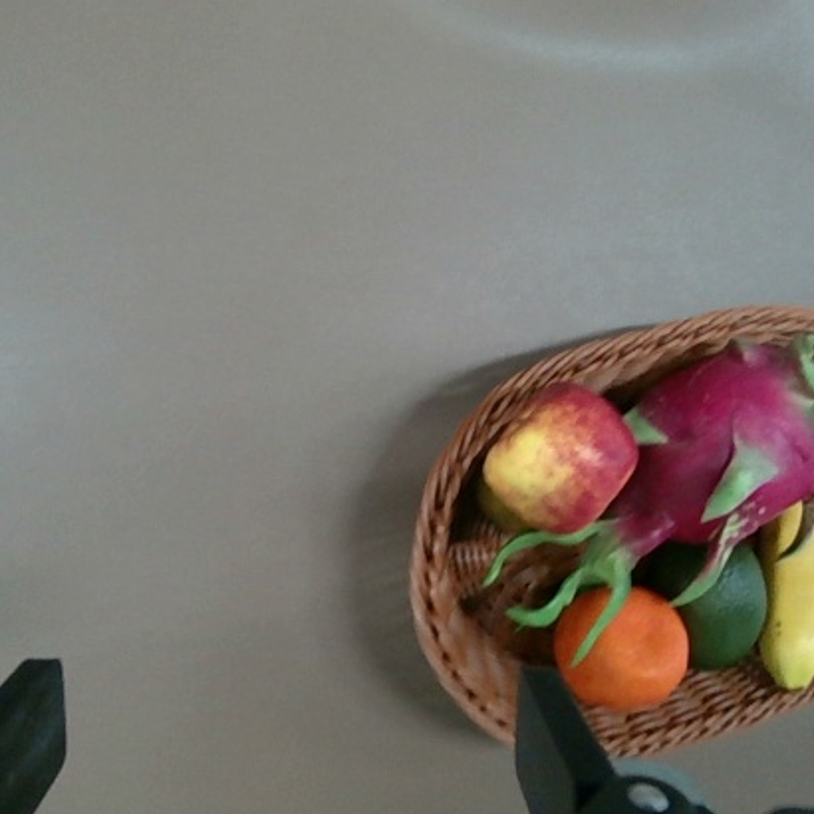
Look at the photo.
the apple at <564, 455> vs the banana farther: The banana.
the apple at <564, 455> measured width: 5.9 centimetres.
